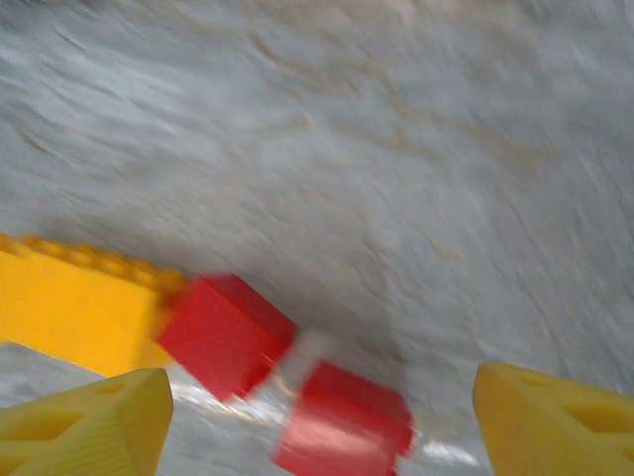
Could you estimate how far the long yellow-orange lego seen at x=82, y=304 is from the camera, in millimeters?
I'd estimate 153 mm.
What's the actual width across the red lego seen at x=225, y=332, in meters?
About 0.043 m, judging by the image.
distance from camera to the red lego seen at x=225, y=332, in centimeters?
14.1 cm or so.
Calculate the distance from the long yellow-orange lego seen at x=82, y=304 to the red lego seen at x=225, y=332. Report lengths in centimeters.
roughly 6.2 cm
